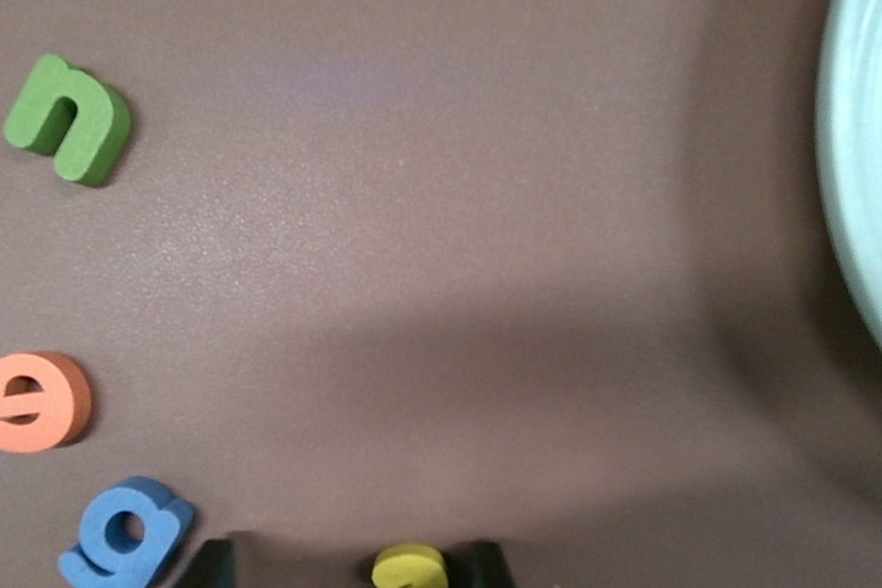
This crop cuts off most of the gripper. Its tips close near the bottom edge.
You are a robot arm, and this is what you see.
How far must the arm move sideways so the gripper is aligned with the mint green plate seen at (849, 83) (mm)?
Right 96 mm
